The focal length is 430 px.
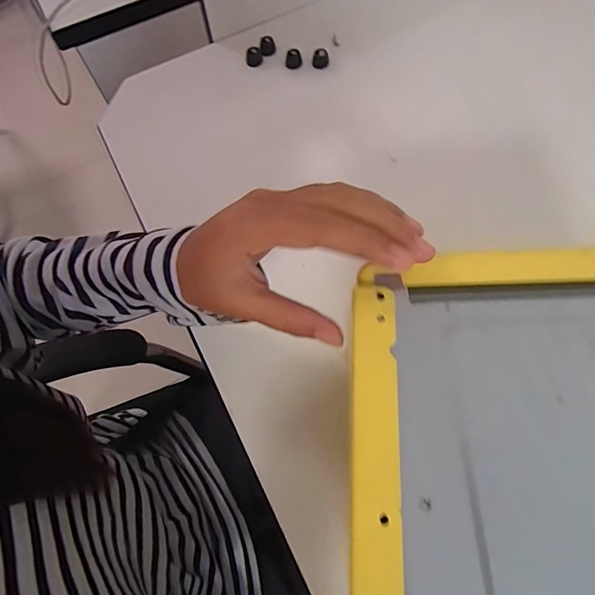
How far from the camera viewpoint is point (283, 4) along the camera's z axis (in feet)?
1.666

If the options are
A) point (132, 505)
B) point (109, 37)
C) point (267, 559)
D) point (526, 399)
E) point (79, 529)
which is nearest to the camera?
point (526, 399)

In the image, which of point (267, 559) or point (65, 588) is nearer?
point (65, 588)

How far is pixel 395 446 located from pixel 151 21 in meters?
0.620

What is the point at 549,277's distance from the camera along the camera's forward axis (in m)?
0.191

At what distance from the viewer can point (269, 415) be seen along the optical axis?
325mm

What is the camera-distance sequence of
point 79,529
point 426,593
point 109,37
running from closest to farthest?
point 426,593, point 79,529, point 109,37

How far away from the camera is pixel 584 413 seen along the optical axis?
163mm

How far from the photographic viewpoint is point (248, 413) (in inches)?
12.89

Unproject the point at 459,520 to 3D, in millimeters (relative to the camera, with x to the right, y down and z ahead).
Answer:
(58, 80, 153)

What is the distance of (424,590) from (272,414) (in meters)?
0.190

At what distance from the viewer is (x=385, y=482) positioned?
158 millimetres

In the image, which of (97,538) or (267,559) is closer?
(97,538)

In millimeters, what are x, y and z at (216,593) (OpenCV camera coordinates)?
(-79, 286, 411)

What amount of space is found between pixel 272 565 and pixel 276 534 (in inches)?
1.13

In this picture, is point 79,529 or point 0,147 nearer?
point 79,529

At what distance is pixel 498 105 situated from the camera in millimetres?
502

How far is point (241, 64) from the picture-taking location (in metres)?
0.481

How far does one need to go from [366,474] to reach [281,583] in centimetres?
35.8

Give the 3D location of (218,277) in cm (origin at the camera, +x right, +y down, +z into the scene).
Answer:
(-3.7, -0.9, 20.0)

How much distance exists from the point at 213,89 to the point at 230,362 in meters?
0.347

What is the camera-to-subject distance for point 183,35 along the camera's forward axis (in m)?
0.597

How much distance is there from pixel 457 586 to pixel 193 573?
33.9 centimetres
